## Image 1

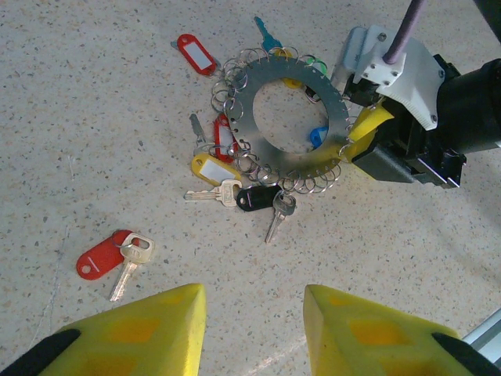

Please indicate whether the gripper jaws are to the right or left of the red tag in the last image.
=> right
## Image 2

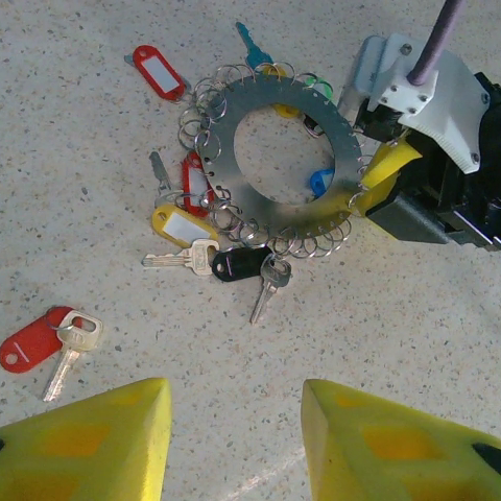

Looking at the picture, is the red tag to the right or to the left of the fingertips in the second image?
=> left
